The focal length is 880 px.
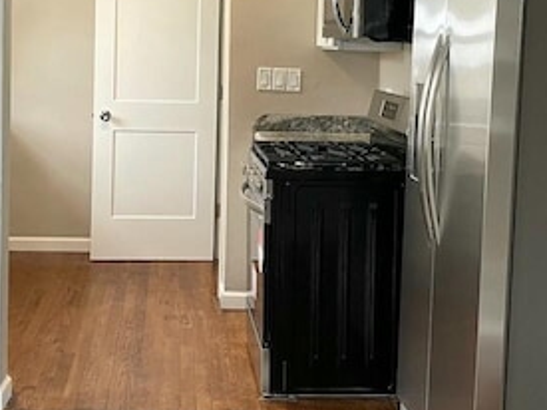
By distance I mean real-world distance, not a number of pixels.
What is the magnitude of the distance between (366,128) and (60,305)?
1855 millimetres

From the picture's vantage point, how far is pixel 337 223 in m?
3.53

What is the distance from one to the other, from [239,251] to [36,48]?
6.87 feet

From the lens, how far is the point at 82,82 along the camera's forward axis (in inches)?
223

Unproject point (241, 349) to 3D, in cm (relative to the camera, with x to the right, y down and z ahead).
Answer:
(-15, 65, 413)

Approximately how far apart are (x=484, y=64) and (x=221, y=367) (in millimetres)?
1943

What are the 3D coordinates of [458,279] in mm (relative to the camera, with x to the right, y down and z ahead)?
(559, 220, 2767)

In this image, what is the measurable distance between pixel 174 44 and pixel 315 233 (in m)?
2.30

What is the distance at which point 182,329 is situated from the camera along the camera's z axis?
4362mm

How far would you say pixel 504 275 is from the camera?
259 centimetres

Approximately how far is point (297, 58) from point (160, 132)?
129cm

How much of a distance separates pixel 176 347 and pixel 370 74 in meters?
1.69

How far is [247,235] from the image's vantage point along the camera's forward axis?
4598 mm

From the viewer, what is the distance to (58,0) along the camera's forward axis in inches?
219

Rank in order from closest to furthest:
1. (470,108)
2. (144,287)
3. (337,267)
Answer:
(470,108) → (337,267) → (144,287)

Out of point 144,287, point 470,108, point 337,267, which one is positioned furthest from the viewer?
point 144,287

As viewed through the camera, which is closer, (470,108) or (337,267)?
(470,108)

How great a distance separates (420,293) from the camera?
3144mm

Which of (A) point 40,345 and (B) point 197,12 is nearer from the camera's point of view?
(A) point 40,345

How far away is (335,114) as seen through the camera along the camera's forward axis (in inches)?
181

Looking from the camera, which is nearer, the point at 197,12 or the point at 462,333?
the point at 462,333

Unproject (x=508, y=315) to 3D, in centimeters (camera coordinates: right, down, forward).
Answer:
(66, 31, 262)

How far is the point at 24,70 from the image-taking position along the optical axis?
5621 mm
